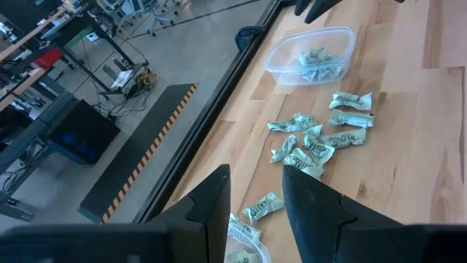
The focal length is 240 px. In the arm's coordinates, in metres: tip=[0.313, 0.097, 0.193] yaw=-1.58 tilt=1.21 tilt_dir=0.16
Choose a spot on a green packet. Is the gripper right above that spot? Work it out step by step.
Green packet: at (355, 119)
Going straight down, the gripper lands: below the picture
Error right in the picture ≈ 0.089 m
Error up in the picture ≈ 0.173 m
Picture right, in the arm's axes = (cos(yaw), sin(yaw)) = (cos(-1.58), sin(-1.58)) = (-0.009, -1.000)
Picture up, in the arm's axes = (-sin(yaw), cos(yaw)) = (1.000, -0.009)
Move = error right * picture right + error up * picture up = 0.089 * (-0.009, -1.000) + 0.173 * (1.000, -0.009) = (0.172, -0.091) m
Target = tip + move = (0.313, 0.097) + (0.172, -0.091) = (0.485, 0.006) m
Length of the move = sqrt(0.172^2 + (-0.091)^2) = 0.195 m
Lined up (within 0.02 m)? 0.195 >= 0.02, so no
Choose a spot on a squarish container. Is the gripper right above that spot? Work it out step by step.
Squarish container: at (334, 39)
Going straight down, the gripper lands: below the picture
Error right in the picture ≈ 0.121 m
Error up in the picture ≈ 0.357 m
Picture right, in the arm's axes = (cos(yaw), sin(yaw)) = (cos(-1.58), sin(-1.58)) = (-0.009, -1.000)
Picture up, in the arm's axes = (-sin(yaw), cos(yaw)) = (1.000, -0.009)
Move = error right * picture right + error up * picture up = 0.121 * (-0.009, -1.000) + 0.357 * (1.000, -0.009) = (0.356, -0.124) m
Target = tip + move = (0.313, 0.097) + (0.356, -0.124) = (0.669, -0.027) m
Length of the move = sqrt(0.356^2 + (-0.124)^2) = 0.377 m
Lined up (within 0.02 m)? 0.377 >= 0.02, so no
